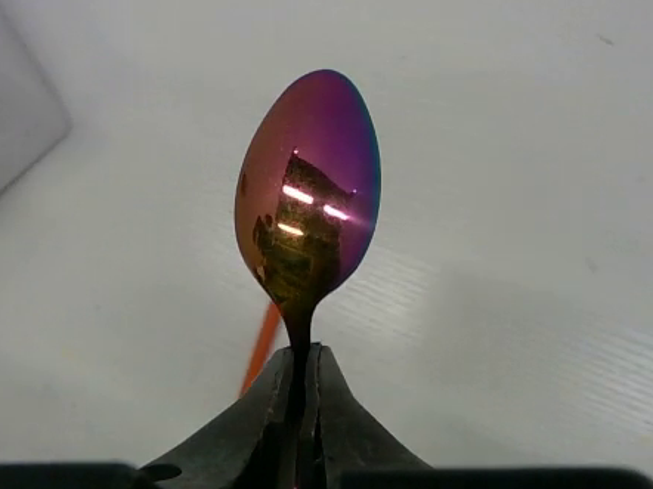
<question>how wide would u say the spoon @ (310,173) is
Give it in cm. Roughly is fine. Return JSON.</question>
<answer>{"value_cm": 3}</answer>
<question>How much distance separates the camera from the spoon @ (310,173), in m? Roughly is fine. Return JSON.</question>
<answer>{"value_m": 0.13}</answer>
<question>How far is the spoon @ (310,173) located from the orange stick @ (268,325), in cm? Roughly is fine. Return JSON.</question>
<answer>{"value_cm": 17}</answer>
